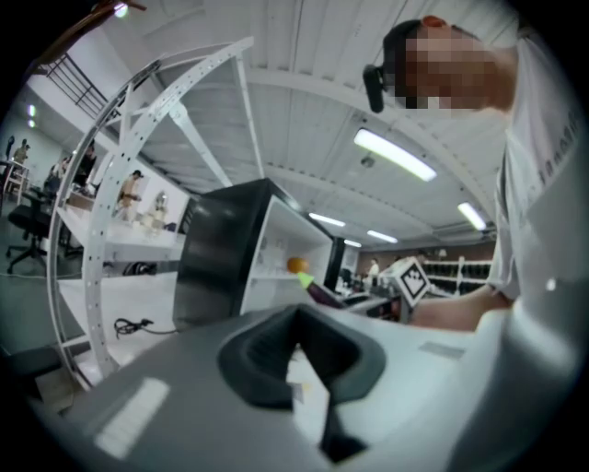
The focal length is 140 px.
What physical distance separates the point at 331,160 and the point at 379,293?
248.6 cm

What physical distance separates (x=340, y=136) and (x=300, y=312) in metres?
2.24

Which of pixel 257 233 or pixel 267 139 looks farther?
pixel 267 139

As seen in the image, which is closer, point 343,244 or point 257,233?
point 257,233

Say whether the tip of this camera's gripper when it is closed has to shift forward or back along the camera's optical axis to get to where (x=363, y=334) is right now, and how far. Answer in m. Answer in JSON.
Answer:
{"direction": "back", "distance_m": 0.052}

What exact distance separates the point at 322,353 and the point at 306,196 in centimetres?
387.2

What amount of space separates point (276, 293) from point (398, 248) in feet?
17.73

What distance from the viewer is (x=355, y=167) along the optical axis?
2194 millimetres

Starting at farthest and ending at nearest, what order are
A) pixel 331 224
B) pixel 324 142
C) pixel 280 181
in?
pixel 331 224 > pixel 280 181 > pixel 324 142

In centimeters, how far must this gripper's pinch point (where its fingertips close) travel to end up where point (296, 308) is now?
1.1

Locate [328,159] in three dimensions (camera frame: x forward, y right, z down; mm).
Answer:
(2224, 570, -1332)

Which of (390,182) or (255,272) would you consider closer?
(255,272)

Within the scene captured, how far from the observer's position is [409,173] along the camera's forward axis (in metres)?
1.84

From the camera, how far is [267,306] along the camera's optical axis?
0.57m

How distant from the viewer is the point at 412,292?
0.605ft

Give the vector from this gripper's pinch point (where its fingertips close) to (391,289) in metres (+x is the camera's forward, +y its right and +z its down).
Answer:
(0.105, 0.167, 0.044)

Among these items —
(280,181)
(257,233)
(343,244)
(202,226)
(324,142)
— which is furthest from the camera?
(280,181)

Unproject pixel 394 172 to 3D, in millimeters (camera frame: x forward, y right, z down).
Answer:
(1964, 1692, -1080)

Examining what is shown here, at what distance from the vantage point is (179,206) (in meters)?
3.03

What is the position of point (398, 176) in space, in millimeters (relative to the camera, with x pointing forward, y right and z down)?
(2002, 1819, -1044)

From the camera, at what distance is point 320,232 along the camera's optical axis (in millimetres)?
441

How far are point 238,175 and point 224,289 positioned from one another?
1535mm

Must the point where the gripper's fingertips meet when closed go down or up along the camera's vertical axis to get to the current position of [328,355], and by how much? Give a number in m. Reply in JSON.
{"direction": "down", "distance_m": 0.021}

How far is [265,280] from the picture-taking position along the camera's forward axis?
55.2 centimetres

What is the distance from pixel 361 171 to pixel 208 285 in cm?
273.8

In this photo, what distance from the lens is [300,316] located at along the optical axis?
10.0 cm

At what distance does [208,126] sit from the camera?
74.8 centimetres
